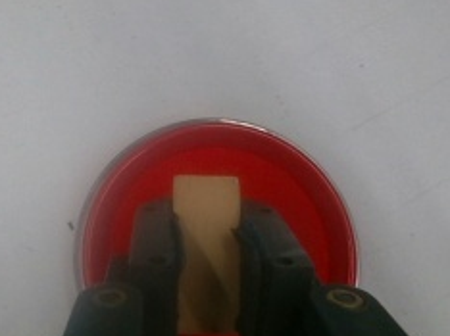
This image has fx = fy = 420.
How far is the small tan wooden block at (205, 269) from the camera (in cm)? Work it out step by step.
Actual size: about 3.4 cm
Endpoints: (205, 175), (205, 333)
Apparent size = 333 - 175 = 158 px
Depth = focal length * actual size / apparent size = 420 * 3.4 / 158 = 9.0 cm
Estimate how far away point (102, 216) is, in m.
0.116
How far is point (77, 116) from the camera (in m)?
0.135
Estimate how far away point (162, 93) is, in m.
0.138
